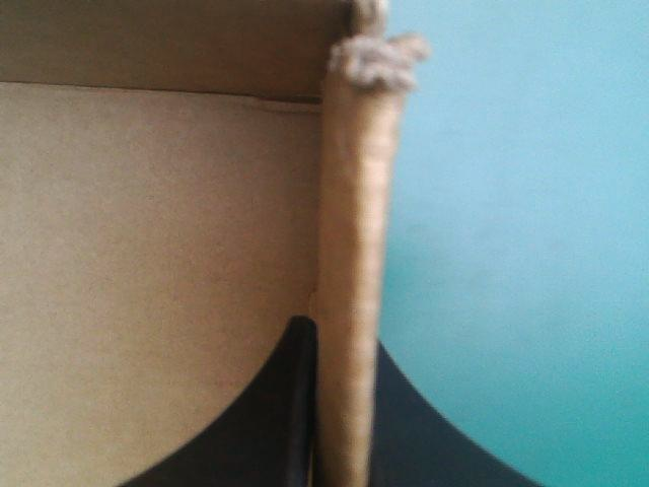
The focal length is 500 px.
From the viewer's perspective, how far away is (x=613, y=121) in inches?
6.67

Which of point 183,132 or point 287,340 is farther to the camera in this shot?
point 183,132

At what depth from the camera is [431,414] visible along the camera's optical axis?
0.258ft

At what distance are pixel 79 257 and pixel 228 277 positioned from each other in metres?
0.047

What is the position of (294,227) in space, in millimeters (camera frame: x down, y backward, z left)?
(3, -164, 9)

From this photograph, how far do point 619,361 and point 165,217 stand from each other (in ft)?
0.543

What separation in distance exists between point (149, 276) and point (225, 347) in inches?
1.35

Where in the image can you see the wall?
(355,203)

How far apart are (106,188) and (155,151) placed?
0.019 metres

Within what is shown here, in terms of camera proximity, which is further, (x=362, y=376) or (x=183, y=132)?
(x=183, y=132)

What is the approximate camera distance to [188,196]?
0.161 meters

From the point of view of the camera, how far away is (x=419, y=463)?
65 mm

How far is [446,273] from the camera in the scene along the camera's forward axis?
6.77 inches

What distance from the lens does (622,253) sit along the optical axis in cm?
17.5

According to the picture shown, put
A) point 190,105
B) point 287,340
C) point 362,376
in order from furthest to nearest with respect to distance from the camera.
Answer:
point 190,105 > point 287,340 > point 362,376

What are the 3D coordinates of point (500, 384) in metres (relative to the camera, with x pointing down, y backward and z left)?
(0.058, -0.178, -0.063)

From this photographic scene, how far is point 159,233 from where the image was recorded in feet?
0.532

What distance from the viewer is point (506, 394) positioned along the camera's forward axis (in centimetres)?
17.9
